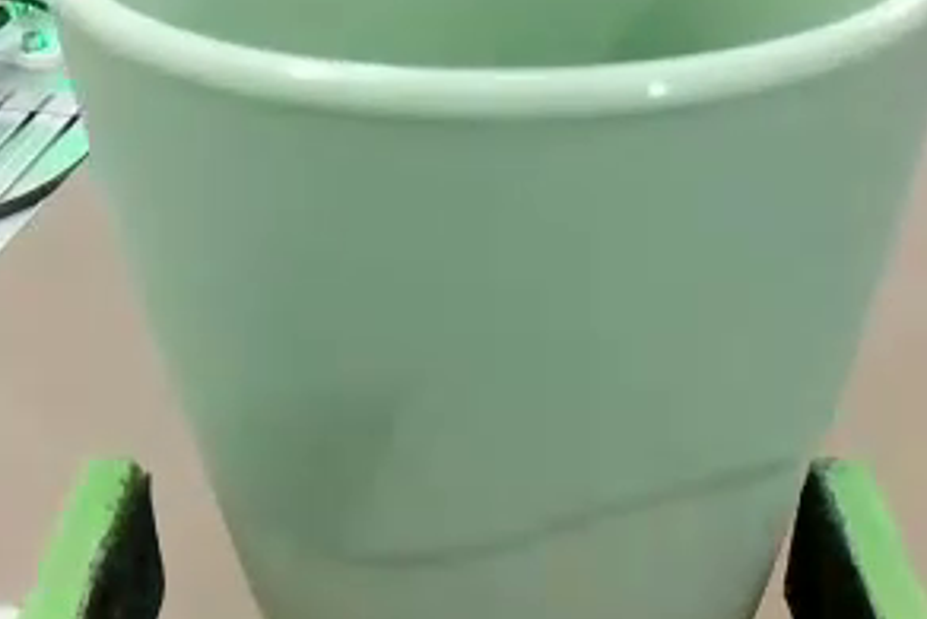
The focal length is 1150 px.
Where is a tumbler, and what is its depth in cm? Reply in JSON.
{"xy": [496, 290], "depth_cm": 7.9}
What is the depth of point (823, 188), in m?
0.082
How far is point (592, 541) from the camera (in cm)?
9.9
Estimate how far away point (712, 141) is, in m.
0.074
